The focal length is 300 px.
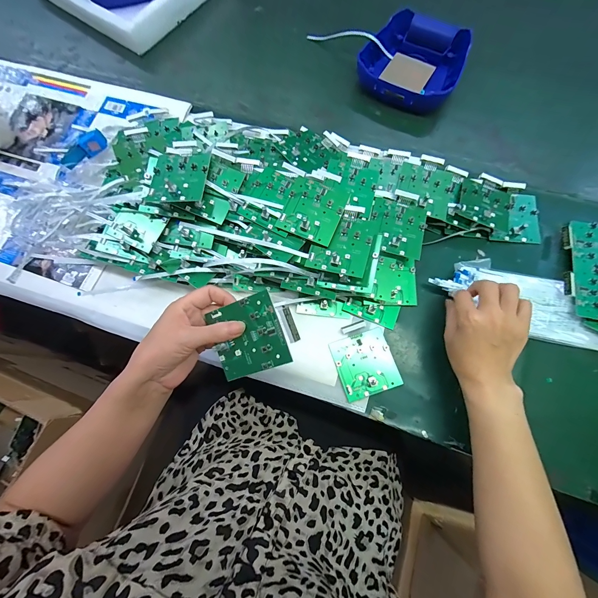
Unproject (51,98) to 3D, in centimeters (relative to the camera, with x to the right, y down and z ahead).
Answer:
(-46.8, -37.8, 55.9)

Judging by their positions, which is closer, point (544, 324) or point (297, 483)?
point (297, 483)

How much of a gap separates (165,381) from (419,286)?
1.134 ft

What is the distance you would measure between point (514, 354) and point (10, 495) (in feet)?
1.757

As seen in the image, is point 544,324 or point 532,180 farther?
point 532,180

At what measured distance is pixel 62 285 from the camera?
0.456 m

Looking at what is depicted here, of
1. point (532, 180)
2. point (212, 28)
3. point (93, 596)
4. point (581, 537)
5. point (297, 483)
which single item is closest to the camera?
point (93, 596)

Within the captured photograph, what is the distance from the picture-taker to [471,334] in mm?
324

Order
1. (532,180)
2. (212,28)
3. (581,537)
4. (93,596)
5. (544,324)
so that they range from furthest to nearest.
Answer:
(581,537) > (212,28) > (532,180) > (544,324) > (93,596)

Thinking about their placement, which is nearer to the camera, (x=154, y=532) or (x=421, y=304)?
(x=154, y=532)

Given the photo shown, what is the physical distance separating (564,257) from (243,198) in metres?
0.473

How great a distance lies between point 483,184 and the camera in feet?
1.485

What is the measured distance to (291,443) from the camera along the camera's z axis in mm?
425

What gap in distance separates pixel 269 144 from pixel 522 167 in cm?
41.5

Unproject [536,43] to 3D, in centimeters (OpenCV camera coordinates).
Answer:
(45.8, -49.2, 57.1)

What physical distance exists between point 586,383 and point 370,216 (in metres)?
0.353

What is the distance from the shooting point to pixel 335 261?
0.367 m

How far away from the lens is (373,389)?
382mm

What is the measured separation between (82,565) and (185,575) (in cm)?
7.0

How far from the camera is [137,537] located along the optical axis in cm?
23.8

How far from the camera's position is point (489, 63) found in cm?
55.6

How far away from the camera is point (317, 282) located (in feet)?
1.339

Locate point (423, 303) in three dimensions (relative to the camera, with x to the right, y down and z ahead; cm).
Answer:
(17.6, 0.7, 42.0)
